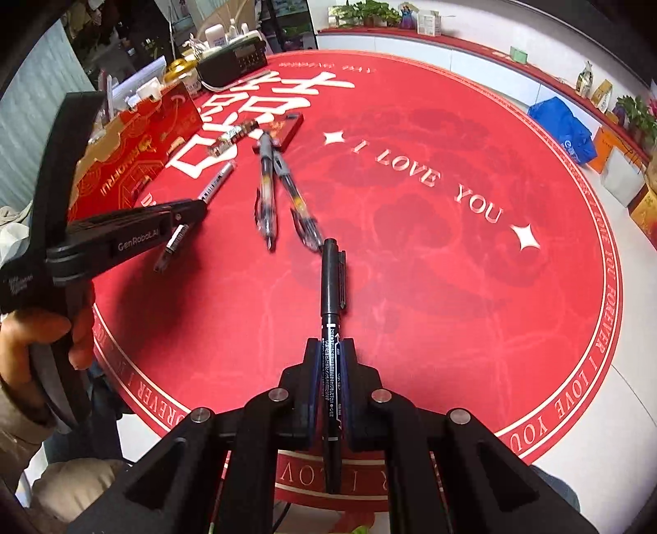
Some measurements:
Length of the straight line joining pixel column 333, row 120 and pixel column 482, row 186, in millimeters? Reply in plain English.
About 169 mm.

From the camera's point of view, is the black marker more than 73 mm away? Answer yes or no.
yes

